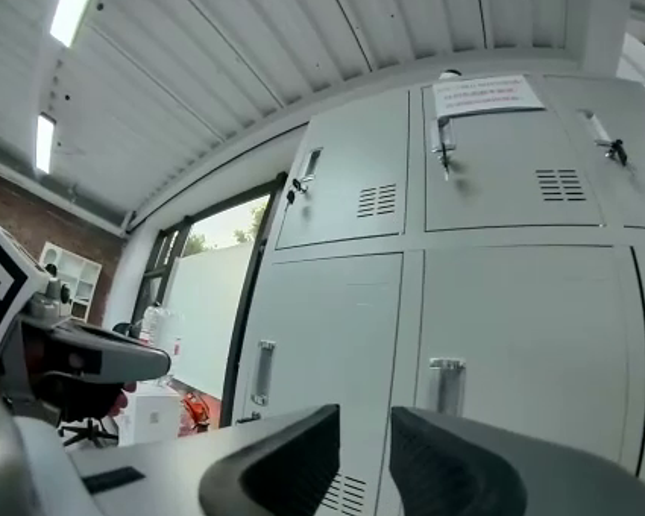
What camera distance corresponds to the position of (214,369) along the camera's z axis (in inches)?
63.08

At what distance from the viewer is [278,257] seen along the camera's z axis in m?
0.449

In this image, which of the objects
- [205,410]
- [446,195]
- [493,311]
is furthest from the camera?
[205,410]

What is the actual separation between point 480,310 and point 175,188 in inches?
123.26

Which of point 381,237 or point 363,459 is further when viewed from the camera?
point 381,237

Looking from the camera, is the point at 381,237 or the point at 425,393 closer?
the point at 425,393

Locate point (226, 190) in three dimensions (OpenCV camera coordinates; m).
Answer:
(-0.981, -0.695, 2.328)

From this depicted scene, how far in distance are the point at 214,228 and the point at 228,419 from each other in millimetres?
1888

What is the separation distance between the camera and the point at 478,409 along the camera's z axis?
17.6 cm

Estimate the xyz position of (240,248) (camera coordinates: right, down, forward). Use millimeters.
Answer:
(-701, -92, 1975)

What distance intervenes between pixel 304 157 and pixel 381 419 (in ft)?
1.863

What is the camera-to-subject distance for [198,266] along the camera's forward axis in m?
2.314

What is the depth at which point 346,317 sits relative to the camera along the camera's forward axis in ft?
1.032

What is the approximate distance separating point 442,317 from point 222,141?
8.068ft

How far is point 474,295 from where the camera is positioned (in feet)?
0.764

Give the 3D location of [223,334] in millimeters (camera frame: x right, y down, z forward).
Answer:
(-771, 563, 1675)

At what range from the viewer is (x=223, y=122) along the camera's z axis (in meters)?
1.891

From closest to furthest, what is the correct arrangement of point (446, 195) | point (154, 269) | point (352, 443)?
point (352, 443)
point (446, 195)
point (154, 269)

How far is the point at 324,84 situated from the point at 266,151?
65.6cm

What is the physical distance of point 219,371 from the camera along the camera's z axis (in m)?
1.564

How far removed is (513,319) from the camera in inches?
7.69

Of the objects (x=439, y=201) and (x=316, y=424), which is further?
(x=439, y=201)

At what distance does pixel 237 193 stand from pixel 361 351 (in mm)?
2400
